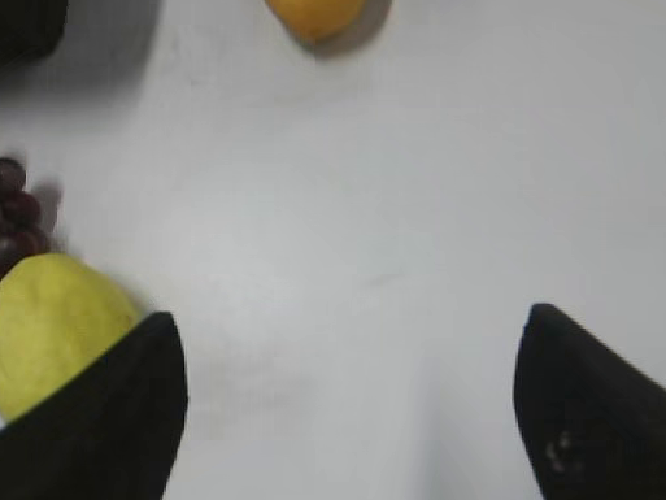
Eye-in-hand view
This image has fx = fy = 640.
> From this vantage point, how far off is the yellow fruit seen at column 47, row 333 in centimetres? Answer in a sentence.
The estimated depth of the yellow fruit seen at column 47, row 333 from the camera is 25.7 cm.
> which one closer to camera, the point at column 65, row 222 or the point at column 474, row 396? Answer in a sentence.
Out of the point at column 65, row 222 and the point at column 474, row 396, closest to the camera is the point at column 474, row 396.
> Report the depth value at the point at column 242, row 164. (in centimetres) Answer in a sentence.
The range from the camera to the point at column 242, row 164 is 32.0 cm.
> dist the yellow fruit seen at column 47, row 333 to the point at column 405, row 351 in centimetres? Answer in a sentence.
The vector from the yellow fruit seen at column 47, row 333 to the point at column 405, row 351 has a length of 14.8 cm.
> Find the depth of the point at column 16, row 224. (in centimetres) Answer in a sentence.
The camera is separated from the point at column 16, row 224 by 31.4 cm.
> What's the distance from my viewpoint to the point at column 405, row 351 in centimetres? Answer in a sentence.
Along the camera's viewing axis, the point at column 405, row 351 is 28.7 cm out.
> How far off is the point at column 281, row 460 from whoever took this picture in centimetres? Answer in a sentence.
The camera sees the point at column 281, row 460 at a depth of 28.6 cm.
